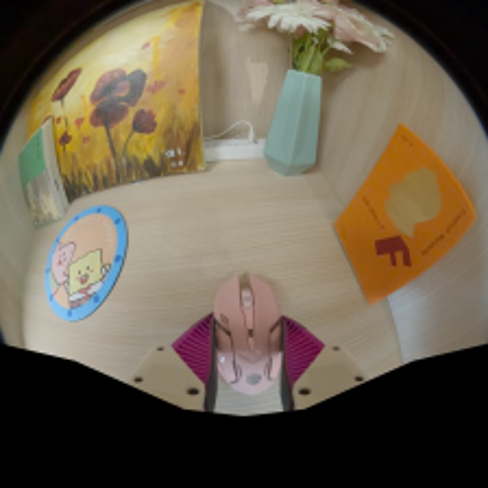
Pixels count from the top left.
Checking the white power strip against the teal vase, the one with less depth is the teal vase.
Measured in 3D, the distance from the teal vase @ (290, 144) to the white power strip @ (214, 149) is 15.0 cm.
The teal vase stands 17.7 cm high.
